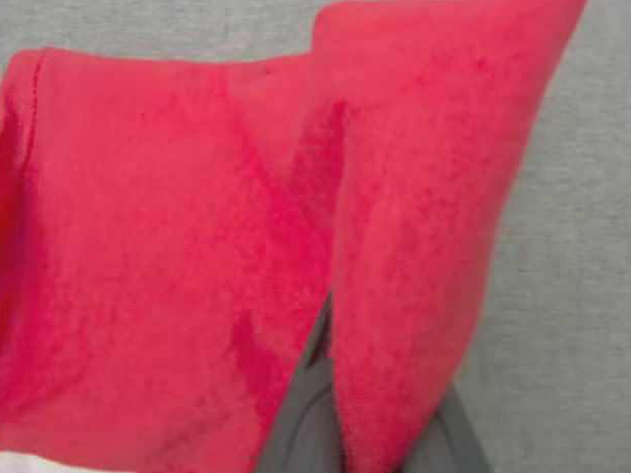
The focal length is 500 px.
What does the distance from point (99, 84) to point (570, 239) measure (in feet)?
0.62

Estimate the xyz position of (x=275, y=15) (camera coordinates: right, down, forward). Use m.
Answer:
(-0.017, -0.097, 0.225)

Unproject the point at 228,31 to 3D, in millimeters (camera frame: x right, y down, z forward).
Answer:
(-37, -90, 226)

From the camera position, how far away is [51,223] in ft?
0.60

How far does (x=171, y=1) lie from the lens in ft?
0.77

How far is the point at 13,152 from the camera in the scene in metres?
0.19

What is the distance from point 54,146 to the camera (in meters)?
0.19

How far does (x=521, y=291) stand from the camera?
7.33 inches

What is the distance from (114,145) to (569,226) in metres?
0.17

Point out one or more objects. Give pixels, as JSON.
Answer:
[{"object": "red garment", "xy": [160, 288]}]

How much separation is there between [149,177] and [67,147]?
3.2 centimetres

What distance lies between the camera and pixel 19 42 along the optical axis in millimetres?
239

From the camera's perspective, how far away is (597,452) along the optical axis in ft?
0.56

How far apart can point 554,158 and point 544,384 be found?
0.09m

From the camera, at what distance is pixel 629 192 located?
19.0 centimetres
